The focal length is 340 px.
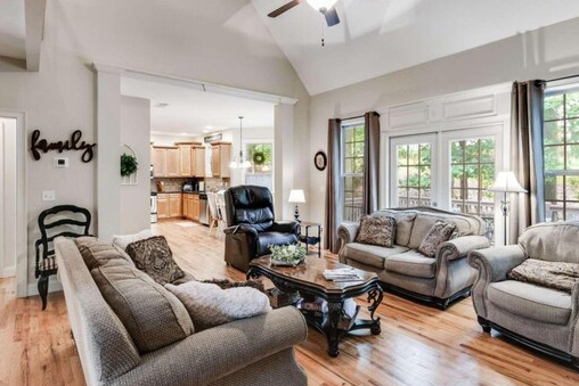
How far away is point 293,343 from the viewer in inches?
68.2

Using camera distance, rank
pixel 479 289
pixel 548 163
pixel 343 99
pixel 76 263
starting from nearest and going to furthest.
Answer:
1. pixel 76 263
2. pixel 479 289
3. pixel 548 163
4. pixel 343 99

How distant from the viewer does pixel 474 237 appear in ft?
12.2

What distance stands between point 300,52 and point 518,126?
3.41m

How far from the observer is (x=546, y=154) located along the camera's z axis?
370 centimetres

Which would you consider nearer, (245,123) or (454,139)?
(454,139)

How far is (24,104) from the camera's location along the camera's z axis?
3.72 metres

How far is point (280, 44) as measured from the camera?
562cm

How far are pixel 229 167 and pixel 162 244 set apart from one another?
666 cm

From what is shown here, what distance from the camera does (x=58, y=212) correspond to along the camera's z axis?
397cm

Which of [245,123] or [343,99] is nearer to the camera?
[343,99]

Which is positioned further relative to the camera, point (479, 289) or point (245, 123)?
point (245, 123)

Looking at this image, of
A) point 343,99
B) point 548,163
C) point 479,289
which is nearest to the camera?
point 479,289

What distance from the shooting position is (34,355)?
2.62 metres

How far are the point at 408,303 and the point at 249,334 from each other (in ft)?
8.64

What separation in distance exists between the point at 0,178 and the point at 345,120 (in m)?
4.97

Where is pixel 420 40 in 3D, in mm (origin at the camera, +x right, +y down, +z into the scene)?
(1694, -1987, 4311)

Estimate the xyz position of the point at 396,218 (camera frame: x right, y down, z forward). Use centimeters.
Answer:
(140, 32, 449)

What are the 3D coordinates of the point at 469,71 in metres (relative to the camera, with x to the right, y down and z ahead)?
(2.21, -1.50, 4.10)

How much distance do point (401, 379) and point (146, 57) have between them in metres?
4.60

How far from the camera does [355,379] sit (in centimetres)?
234

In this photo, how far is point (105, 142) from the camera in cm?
418

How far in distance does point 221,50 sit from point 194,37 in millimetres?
465
